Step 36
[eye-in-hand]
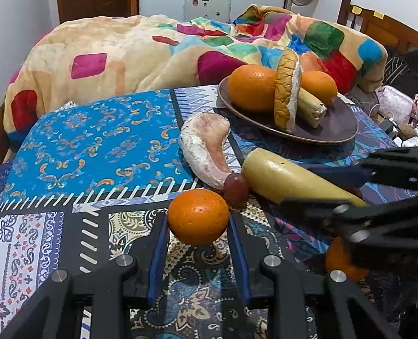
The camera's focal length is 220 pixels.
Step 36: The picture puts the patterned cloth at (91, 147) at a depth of 20.9 centimeters.
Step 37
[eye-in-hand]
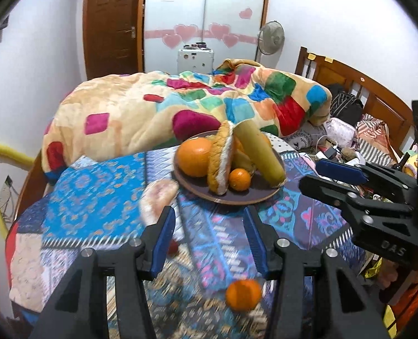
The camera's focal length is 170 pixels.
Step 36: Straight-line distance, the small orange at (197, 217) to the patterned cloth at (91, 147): 16.3 centimeters.
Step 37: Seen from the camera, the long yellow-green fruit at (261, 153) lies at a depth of 23.6 centimeters.
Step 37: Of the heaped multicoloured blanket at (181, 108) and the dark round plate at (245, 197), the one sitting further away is the heaped multicoloured blanket.
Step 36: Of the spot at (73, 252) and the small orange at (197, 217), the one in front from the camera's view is the small orange at (197, 217).
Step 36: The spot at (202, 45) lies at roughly 46.0 centimeters from the camera.
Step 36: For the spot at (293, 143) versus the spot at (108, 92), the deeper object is the spot at (108, 92).
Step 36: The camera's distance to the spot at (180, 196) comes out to 11.6 centimeters.
